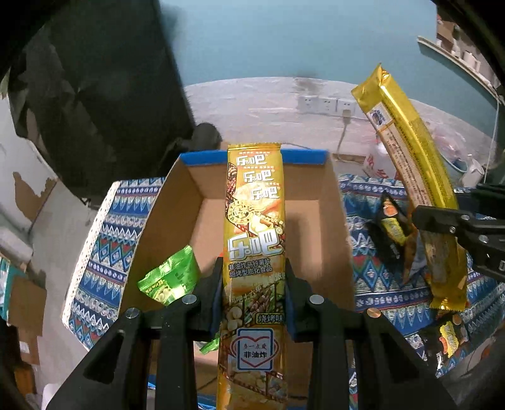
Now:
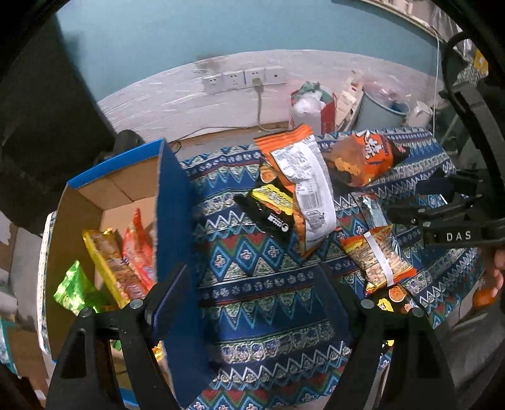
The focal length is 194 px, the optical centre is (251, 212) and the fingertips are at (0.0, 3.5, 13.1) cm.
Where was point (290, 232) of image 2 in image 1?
[399, 260]
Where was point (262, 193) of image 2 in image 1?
[388, 224]
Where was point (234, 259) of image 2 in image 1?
[361, 275]
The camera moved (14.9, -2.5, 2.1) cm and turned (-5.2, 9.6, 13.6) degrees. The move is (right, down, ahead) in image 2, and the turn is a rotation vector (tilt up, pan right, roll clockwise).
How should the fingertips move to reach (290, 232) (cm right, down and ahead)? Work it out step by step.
Same point in image 1: (399, 260)
Lens distortion: too large to triangulate
Depth ≈ 25.3 cm
Right of the camera ≈ 5.3 cm
Down from the camera ≈ 2.6 cm
From the fingertips = (right, down, depth) − fingertips = (5.3, 2.6, 25.3) − (0.0, 3.5, 13.1) = (5.3, -0.9, 12.2) cm
Would the fingertips close on that exact spot? no
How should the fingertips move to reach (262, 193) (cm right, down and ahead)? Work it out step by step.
Same point in image 1: (388, 224)
Lens distortion: too large to triangulate
Depth ≈ 25.6 cm
Right of the camera = (x − centre x) × depth ÷ focal length = (262 − 251) × 25.6 ÷ 194 = 1.5 cm
Down from the camera = (y − centre y) × depth ÷ focal length = (193 − 212) × 25.6 ÷ 194 = -2.5 cm
From the fingertips = (right, down, depth) − fingertips = (1.5, -2.5, 25.6) − (0.0, 3.5, 13.1) = (1.5, -6.0, 12.5) cm
Would the fingertips close on that exact spot? no
